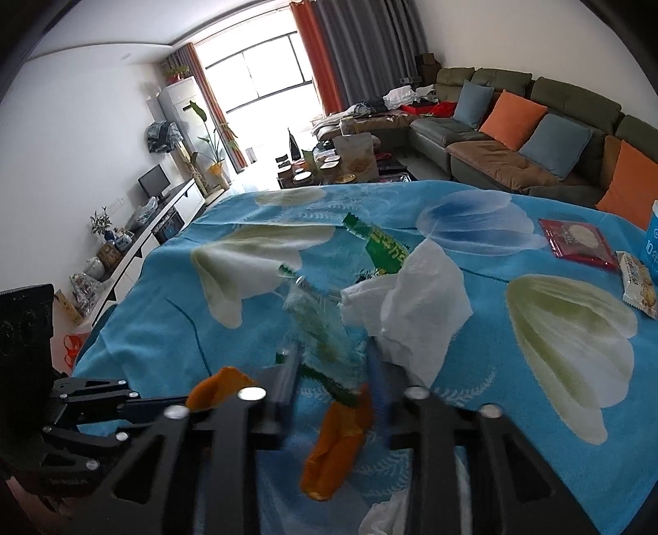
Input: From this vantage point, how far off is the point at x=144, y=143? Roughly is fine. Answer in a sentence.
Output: That's 70 inches.
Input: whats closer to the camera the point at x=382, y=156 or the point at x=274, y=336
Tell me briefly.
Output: the point at x=274, y=336
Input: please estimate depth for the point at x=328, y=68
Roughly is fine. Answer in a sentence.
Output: It's about 85 inches away.
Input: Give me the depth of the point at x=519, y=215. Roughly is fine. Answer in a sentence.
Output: I'd say 7 inches.
